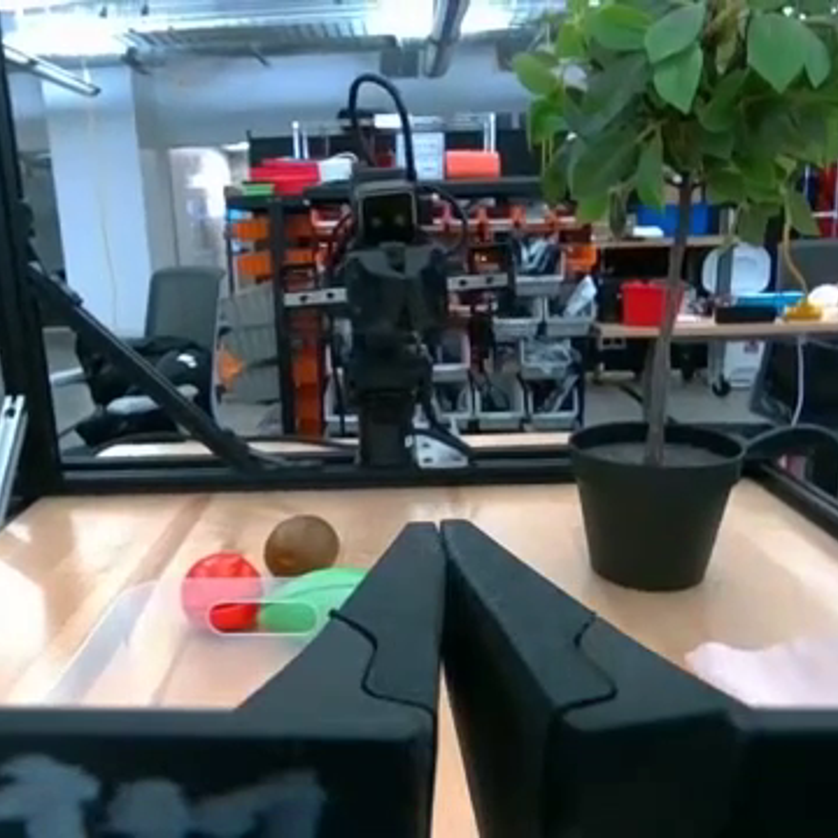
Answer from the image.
A stop to keep the potted plant from being shoved away by the gripper should go on which side of the potted plant, left or right, in the camera's view?
Answer: Right.
Which edge of the potted plant, left or right as the camera sees it, should a person grab to hold it at the end farthest from the gripper?
Answer: Right.
